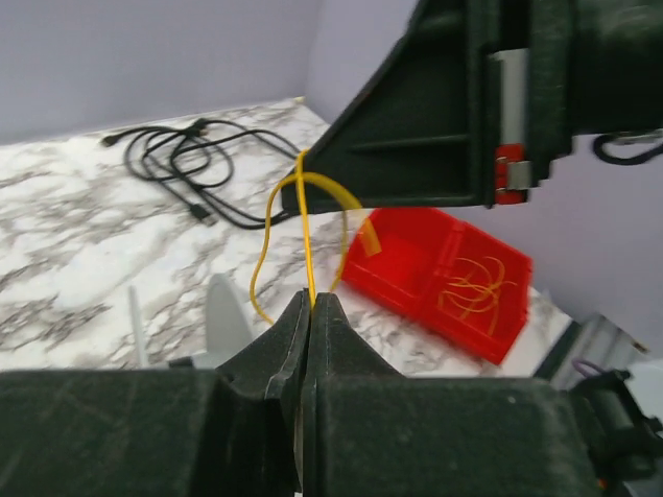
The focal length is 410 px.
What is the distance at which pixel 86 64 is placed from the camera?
598 millimetres

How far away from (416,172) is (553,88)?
54 mm

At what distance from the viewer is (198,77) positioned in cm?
74.0

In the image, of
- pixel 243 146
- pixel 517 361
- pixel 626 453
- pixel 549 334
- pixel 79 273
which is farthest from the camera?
pixel 243 146

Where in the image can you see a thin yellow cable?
(304, 237)

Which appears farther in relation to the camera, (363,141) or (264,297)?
(264,297)

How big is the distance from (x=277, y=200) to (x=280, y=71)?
36.0 cm

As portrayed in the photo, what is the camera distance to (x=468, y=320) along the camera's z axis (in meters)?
0.583

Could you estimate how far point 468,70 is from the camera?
0.138 m

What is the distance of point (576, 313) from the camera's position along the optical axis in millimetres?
693

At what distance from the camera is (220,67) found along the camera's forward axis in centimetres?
75.7

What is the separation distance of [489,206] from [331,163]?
0.064 metres

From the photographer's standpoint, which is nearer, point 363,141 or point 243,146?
point 363,141

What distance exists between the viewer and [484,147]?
0.141 meters

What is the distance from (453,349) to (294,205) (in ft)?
1.440

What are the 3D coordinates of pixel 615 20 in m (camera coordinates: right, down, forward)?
(0.086, -0.069, 0.122)

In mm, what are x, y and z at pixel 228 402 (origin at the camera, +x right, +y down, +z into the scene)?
(-9, 14, 37)

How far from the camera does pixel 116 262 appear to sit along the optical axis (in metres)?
0.497
